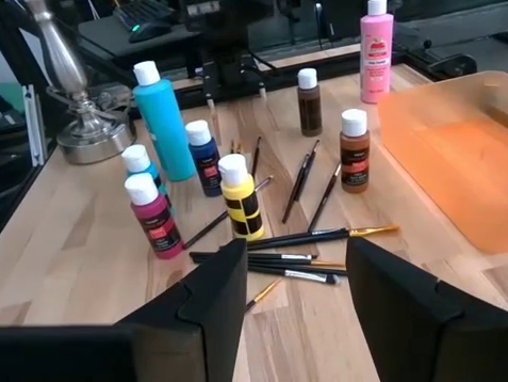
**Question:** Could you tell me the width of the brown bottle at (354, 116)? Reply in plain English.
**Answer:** Something like 0.031 m.

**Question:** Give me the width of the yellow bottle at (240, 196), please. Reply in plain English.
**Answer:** Looks like 0.033 m.

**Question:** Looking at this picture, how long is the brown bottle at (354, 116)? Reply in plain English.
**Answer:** Looks like 0.101 m.

